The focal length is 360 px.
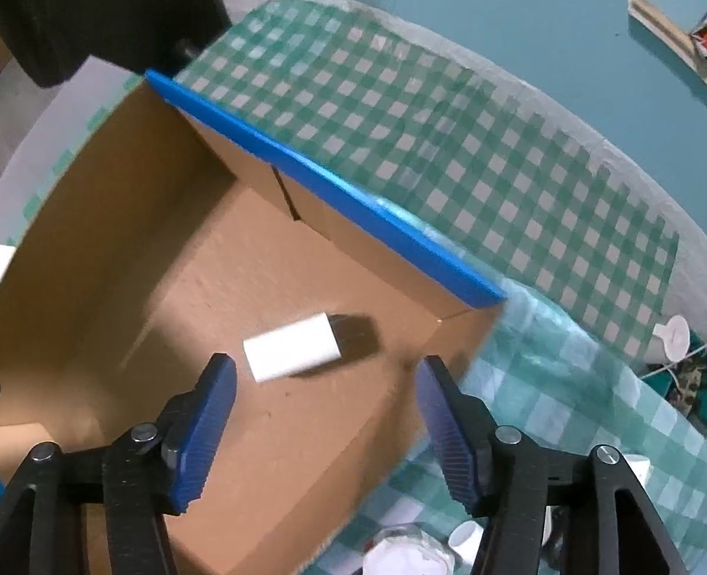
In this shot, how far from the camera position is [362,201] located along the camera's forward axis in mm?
141

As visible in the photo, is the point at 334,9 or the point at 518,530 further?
the point at 334,9

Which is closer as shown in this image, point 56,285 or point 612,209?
point 56,285

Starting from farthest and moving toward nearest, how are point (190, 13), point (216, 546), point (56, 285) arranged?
1. point (190, 13)
2. point (216, 546)
3. point (56, 285)

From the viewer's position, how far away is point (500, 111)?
617mm

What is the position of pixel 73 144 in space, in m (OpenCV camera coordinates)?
(-0.295, -0.150, 0.279)

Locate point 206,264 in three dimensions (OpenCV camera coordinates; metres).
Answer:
(-0.107, -0.016, 0.252)

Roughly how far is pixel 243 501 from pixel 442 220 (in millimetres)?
512

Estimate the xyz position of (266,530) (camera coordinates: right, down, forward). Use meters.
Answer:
(-0.060, 0.180, 0.219)

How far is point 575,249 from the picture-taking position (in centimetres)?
59.5

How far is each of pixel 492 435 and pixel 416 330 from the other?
16.5cm

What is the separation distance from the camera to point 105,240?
0.212m

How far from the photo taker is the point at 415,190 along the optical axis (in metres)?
0.597

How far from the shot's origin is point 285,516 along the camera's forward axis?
0.221 metres

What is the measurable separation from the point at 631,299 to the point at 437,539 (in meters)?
0.618

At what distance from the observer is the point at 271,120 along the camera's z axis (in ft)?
2.135

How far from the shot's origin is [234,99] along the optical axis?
66.4cm

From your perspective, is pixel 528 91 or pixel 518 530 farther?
pixel 528 91

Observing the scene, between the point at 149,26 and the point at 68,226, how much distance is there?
93.8cm

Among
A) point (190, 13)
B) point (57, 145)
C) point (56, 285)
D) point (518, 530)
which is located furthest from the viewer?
point (190, 13)

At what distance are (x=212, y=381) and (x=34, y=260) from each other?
0.573ft

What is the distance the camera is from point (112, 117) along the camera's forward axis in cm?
15.7

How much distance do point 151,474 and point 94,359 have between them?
0.247 metres
